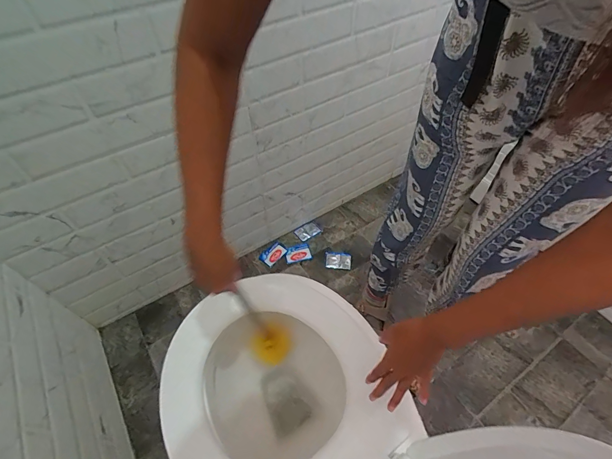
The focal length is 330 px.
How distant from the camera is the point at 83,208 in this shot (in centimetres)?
69.0

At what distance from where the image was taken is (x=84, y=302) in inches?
34.08

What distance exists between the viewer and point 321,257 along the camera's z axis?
1157 millimetres

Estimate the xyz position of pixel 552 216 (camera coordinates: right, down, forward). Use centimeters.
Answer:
(34.5, -1.7, 45.5)

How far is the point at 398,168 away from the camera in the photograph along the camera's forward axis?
136.5 centimetres

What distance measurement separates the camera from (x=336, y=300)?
0.637 metres

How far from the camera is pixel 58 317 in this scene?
772 millimetres

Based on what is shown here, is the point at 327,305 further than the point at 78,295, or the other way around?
the point at 78,295

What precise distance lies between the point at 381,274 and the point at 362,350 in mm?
296

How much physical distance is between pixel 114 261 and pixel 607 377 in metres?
1.388

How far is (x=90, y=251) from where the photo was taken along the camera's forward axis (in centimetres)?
77.1

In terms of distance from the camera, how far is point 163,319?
100.7cm

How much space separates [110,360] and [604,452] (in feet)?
3.410

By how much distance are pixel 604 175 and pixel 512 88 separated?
0.504ft

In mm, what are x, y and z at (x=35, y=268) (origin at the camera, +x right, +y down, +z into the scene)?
(-586, 84, 713)

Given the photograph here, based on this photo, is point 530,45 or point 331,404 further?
point 331,404

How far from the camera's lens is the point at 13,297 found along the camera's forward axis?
647mm

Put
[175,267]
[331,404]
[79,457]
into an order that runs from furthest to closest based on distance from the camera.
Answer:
[175,267], [331,404], [79,457]

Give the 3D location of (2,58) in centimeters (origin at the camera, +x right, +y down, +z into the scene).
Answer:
(-44.2, -24.9, 48.1)

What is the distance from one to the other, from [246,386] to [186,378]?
0.615ft

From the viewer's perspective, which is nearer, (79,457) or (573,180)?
(573,180)

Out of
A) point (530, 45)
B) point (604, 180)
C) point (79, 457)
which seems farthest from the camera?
point (79, 457)

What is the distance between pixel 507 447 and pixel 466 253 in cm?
29.8
